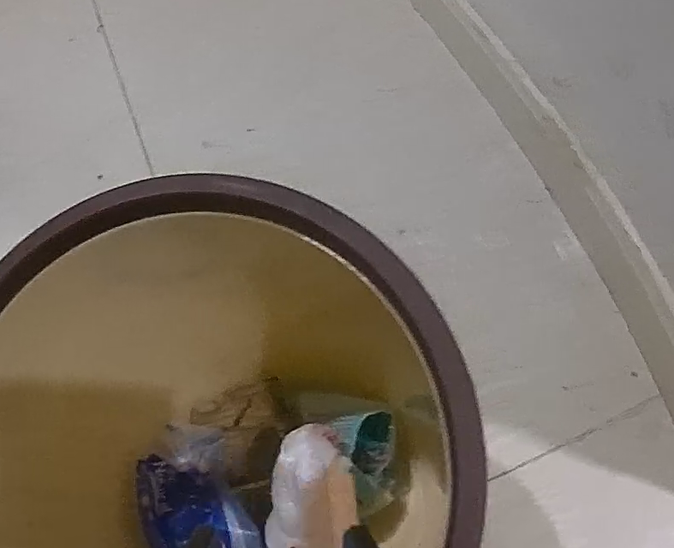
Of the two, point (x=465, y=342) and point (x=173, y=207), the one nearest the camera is point (x=173, y=207).
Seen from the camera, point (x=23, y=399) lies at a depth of 11.4 in.
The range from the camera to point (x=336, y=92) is 23.5 in.
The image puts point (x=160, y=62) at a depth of 25.8 in.
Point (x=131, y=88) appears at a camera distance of 25.5 in.
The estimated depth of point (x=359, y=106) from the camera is 23.1 in.
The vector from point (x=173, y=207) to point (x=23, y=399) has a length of 5.0 in.
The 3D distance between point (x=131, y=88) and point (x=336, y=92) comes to 8.9 in.
